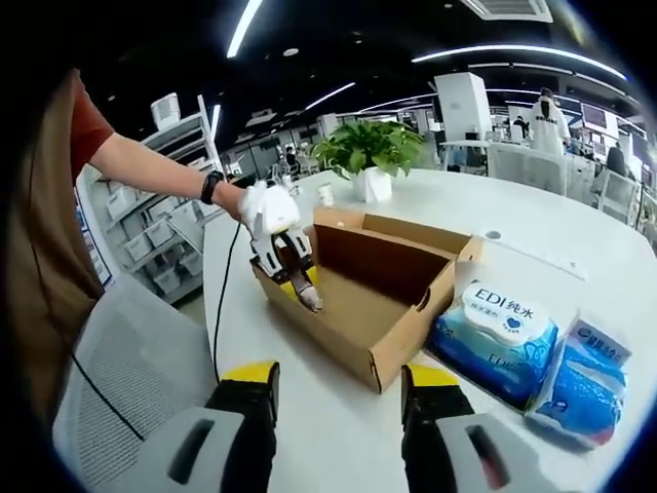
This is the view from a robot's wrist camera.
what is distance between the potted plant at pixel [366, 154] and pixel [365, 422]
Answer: 688 millimeters.
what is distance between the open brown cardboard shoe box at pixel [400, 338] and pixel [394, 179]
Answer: 985 millimeters.
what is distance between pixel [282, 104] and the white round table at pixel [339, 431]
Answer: 6017 millimeters.
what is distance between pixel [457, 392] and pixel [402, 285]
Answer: 252 millimeters.
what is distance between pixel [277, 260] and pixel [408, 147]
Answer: 559 millimeters.
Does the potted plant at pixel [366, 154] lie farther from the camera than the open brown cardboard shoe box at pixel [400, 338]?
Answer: Yes.
